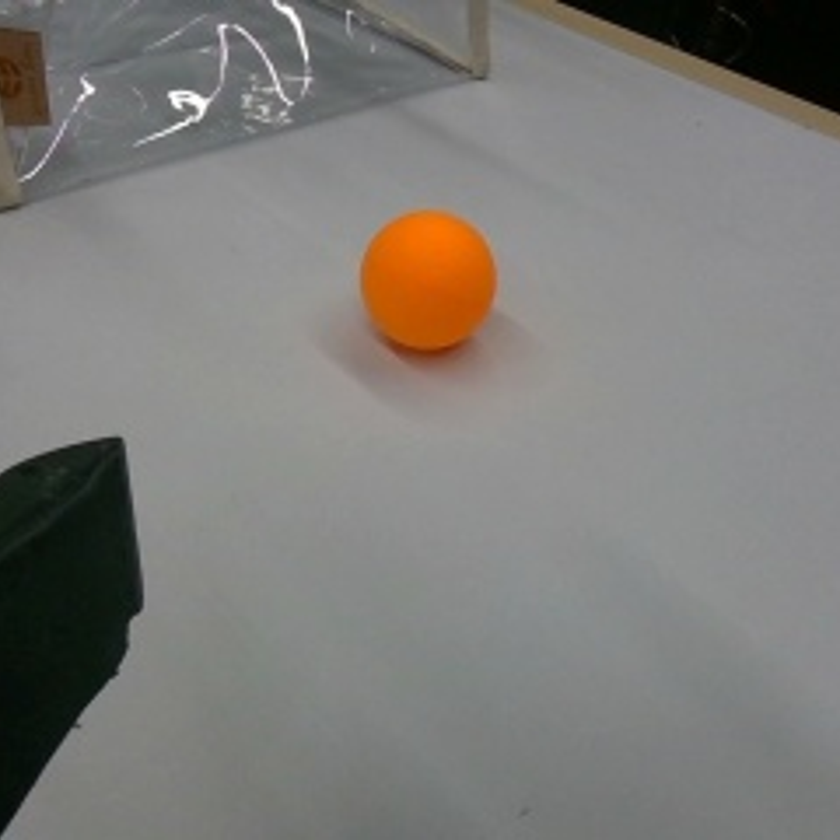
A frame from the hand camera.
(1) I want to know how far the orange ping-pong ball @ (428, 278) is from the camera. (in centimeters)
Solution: The orange ping-pong ball @ (428, 278) sits about 20.9 centimeters away.
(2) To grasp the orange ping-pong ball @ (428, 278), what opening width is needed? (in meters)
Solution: Close to 0.038 meters.
